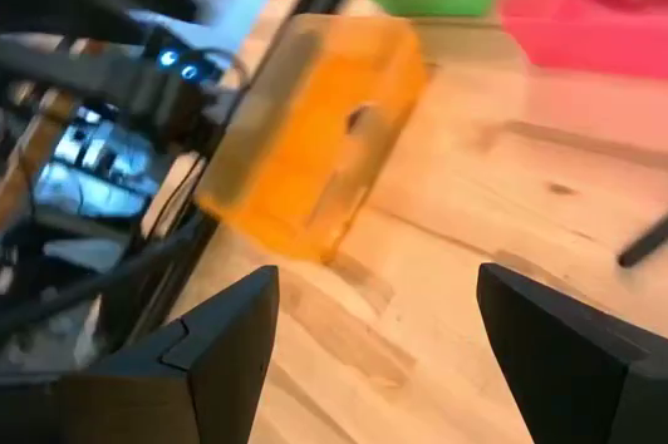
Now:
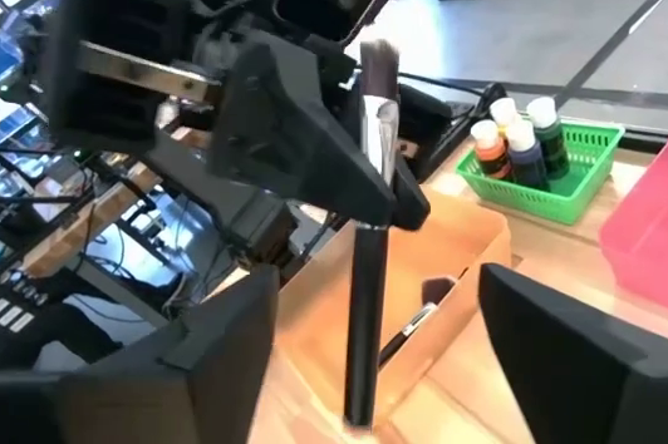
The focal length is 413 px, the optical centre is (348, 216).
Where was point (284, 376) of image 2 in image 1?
[241, 245]
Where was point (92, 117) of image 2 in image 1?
moved
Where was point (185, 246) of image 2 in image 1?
[143, 168]
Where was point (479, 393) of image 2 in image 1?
[413, 204]
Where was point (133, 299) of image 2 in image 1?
[105, 230]
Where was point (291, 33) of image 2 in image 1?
out of view
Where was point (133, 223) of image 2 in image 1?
[84, 161]
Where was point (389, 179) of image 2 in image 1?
moved
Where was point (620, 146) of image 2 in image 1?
out of view
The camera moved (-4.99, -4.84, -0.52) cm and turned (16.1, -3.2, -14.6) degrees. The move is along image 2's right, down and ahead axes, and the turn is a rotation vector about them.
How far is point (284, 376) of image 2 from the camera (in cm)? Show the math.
Same point in image 1: (241, 245)
Lens distortion: small
With the camera's turn undone = (241, 245) rotated by (-16.1, 3.2, 14.6) degrees = (241, 338)
Parallax in x = 241 − 284 = -43 px
Pixels from centre = 241 − 348 = -107 px
Depth = (focal length × move right − pixels from centre × move ahead) / parallax = (413 × (-4.99) − (-107) × (-0.52)) / (-43) = (-2060.87 − 55.64) / (-43) = -2116.51 / (-43) = 49.2 cm
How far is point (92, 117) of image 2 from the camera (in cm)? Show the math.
Same point in image 1: it moved, so can't triangulate
Depth ≈ 15.0 cm
